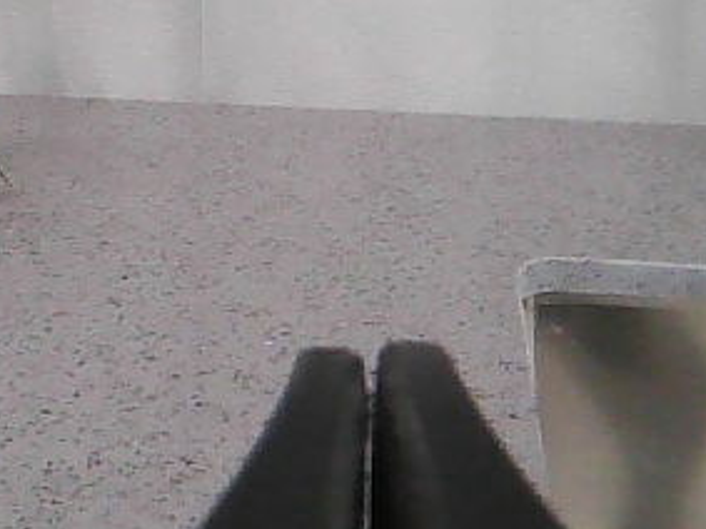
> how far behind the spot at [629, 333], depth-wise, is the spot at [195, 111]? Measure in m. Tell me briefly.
About 0.158 metres.
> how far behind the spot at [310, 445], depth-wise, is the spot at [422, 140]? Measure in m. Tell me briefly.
About 0.514 metres.
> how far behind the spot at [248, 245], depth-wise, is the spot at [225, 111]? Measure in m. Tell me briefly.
About 0.167 metres.
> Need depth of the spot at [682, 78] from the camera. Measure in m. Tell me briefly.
Estimated at 0.641 metres.
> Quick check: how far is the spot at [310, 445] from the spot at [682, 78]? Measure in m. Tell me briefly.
approx 0.585 metres
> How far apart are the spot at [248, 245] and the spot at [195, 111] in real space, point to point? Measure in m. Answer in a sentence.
The distance is about 0.181 metres.
